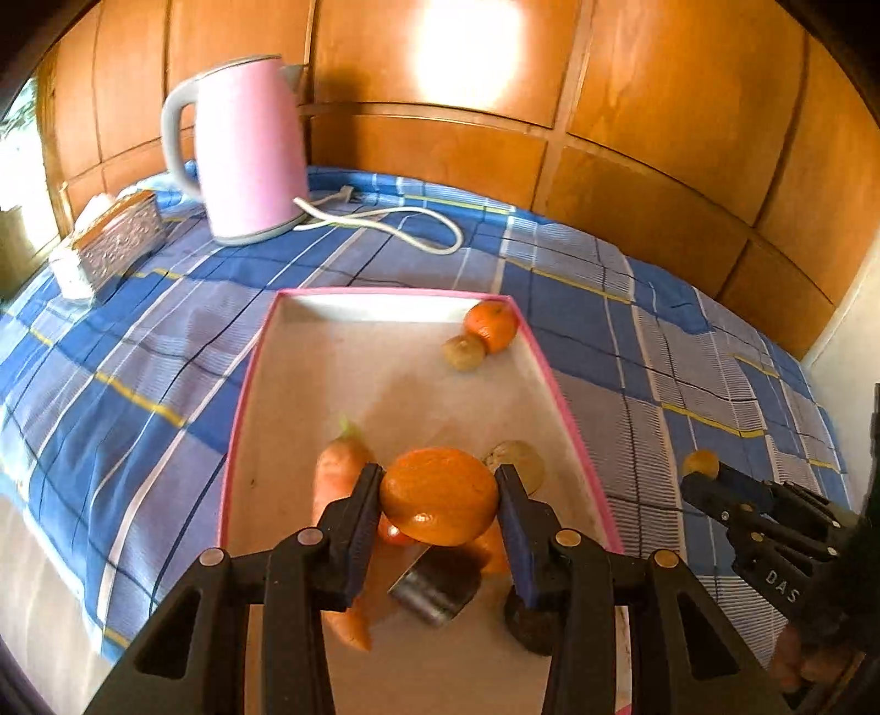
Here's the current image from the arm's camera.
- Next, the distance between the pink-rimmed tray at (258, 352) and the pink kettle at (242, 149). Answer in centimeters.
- Around 27.4 centimeters, point to point.
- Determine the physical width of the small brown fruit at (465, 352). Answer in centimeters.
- Just about 2.8 centimeters.
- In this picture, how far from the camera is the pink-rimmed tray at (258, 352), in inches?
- The pink-rimmed tray at (258, 352) sits about 7.5 inches away.
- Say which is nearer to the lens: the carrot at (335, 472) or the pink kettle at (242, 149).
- Closer: the carrot
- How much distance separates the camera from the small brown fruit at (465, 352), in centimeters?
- It's roughly 23.0 centimeters from the lens.
